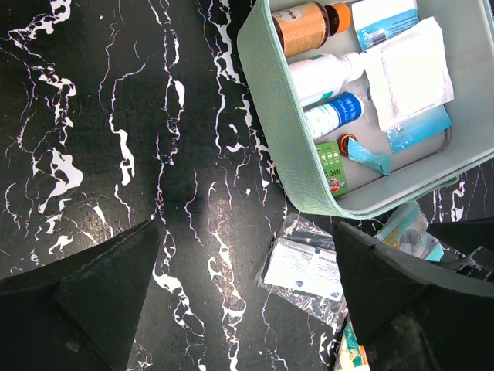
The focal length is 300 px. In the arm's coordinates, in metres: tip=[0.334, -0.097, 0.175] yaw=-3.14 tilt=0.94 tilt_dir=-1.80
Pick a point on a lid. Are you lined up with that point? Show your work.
Lid: pixel (353, 58)
Spot straight below the gripper: (197, 212)
Offset right in the picture: about 0.150 m
Offset up in the picture: about 0.162 m
Picture right, in the arm's axes = (cos(yaw), sin(yaw)) = (cos(-3.14), sin(-3.14)) = (-1.000, -0.002)
Picture up, in the arm's axes = (-sin(yaw), cos(yaw)) = (0.002, -1.000)
Move = offset right * picture right + offset up * picture up = 0.150 * (-1.000, -0.002) + 0.162 * (0.002, -1.000) = (-0.150, -0.162) m
New position = tip + move = (0.334, -0.097) + (-0.150, -0.162) = (0.184, -0.259) m
Length of the move = sqrt((-0.150)^2 + (-0.162)^2) = 0.221 m
Lined up (within 0.02 m)? 0.221 >= 0.02, so no
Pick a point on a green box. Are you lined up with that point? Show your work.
Green box: pixel (328, 151)
Spot straight below the gripper: (197, 212)
Offset right in the picture: about 0.133 m
Offset up in the picture: about 0.067 m
Picture right, in the arm's axes = (cos(yaw), sin(yaw)) = (cos(-3.14), sin(-3.14)) = (-1.000, -0.002)
Picture up, in the arm's axes = (-sin(yaw), cos(yaw)) = (0.002, -1.000)
Move = offset right * picture right + offset up * picture up = 0.133 * (-1.000, -0.002) + 0.067 * (0.002, -1.000) = (-0.133, -0.067) m
New position = tip + move = (0.334, -0.097) + (-0.133, -0.067) = (0.201, -0.164) m
Length of the move = sqrt((-0.133)^2 + (-0.067)^2) = 0.149 m
Lined up (within 0.02 m)? 0.149 >= 0.02, so no
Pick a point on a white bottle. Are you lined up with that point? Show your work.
White bottle: pixel (319, 76)
Spot straight below the gripper: (197, 212)
Offset right in the picture: about 0.107 m
Offset up in the picture: about 0.134 m
Picture right, in the arm's axes = (cos(yaw), sin(yaw)) = (cos(-3.14), sin(-3.14)) = (-1.000, -0.002)
Picture up, in the arm's axes = (-sin(yaw), cos(yaw)) = (0.002, -1.000)
Move = offset right * picture right + offset up * picture up = 0.107 * (-1.000, -0.002) + 0.134 * (0.002, -1.000) = (-0.107, -0.134) m
New position = tip + move = (0.334, -0.097) + (-0.107, -0.134) = (0.227, -0.231) m
Length of the move = sqrt((-0.107)^2 + (-0.134)^2) = 0.171 m
Lined up (within 0.02 m)? 0.171 >= 0.02, so no
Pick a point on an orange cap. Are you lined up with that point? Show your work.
Orange cap: pixel (343, 11)
Spot straight below the gripper: (197, 212)
Offset right in the picture: about 0.137 m
Offset up in the picture: about 0.207 m
Picture right, in the arm's axes = (cos(yaw), sin(yaw)) = (cos(-3.14), sin(-3.14)) = (-1.000, -0.002)
Picture up, in the arm's axes = (-sin(yaw), cos(yaw)) = (0.002, -1.000)
Move = offset right * picture right + offset up * picture up = 0.137 * (-1.000, -0.002) + 0.207 * (0.002, -1.000) = (-0.137, -0.207) m
New position = tip + move = (0.334, -0.097) + (-0.137, -0.207) = (0.197, -0.304) m
Length of the move = sqrt((-0.137)^2 + (-0.207)^2) = 0.248 m
Lined up (within 0.02 m)? 0.248 >= 0.02, so no
